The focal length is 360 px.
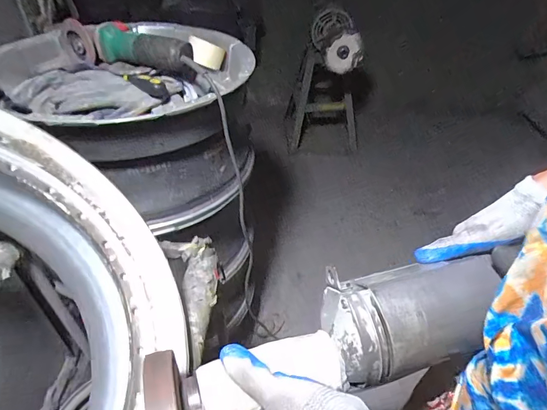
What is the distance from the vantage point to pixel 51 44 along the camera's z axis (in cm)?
83.8

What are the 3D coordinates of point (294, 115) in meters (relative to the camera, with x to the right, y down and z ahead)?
(0.139, -0.596, 2.419)

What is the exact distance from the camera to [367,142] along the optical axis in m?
2.095

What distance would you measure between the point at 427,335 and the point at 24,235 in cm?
54.9

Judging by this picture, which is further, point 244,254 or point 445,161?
point 445,161

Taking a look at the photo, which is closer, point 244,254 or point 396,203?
point 244,254

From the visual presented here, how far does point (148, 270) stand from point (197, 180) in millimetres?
288

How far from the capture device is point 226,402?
13.11 inches

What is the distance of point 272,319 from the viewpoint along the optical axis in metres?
1.371

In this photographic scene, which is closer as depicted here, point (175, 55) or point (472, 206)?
point (175, 55)

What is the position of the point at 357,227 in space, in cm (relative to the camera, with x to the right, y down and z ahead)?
(44.6, 11.8, 192.4)

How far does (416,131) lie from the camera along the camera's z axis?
6.871ft

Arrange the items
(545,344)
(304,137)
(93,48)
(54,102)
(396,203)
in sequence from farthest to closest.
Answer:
1. (304,137)
2. (396,203)
3. (93,48)
4. (54,102)
5. (545,344)

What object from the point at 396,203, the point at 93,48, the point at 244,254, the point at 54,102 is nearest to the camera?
the point at 54,102

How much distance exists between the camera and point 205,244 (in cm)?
61.0

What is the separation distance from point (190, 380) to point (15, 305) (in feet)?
3.099

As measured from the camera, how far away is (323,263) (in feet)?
6.101

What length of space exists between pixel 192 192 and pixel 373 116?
1678 mm

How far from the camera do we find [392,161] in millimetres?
2055

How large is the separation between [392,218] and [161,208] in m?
1.496

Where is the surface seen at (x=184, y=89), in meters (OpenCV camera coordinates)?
(-0.172, -0.223, 0.704)

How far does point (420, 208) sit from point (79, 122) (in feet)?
5.899

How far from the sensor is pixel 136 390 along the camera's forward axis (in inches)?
16.45
